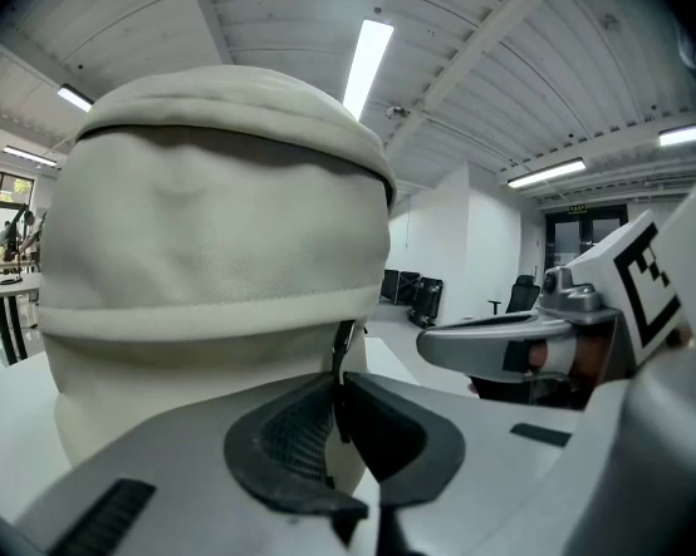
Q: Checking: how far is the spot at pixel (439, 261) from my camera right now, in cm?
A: 337 cm or so.
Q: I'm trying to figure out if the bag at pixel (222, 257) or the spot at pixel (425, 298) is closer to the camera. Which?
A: The bag at pixel (222, 257) sits closer.
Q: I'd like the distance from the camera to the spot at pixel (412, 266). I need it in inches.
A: Its depth is about 164 in.
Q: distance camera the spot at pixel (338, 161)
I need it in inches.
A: Its depth is about 5 in.
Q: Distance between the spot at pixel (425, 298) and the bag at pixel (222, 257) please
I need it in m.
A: Somewhere around 3.71 m.
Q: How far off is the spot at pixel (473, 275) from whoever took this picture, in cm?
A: 279 cm, roughly.
